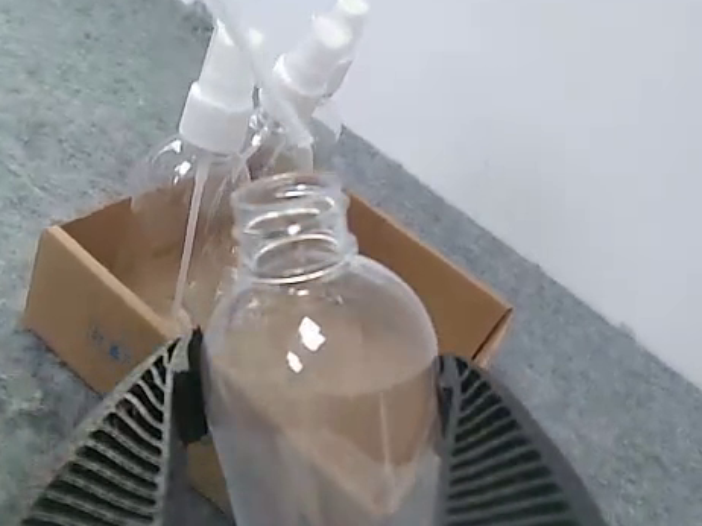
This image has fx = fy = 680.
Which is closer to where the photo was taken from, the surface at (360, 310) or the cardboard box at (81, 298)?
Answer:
The surface at (360, 310)
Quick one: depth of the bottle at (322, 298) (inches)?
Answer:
Approx. 4.6 inches
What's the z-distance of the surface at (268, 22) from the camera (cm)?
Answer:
Approx. 53.7 centimeters
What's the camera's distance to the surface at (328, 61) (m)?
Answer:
Approx. 0.253 meters
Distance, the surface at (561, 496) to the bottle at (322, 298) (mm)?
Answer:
Approx. 49 millimeters
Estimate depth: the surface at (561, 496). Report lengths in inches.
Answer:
Approx. 3.5 inches
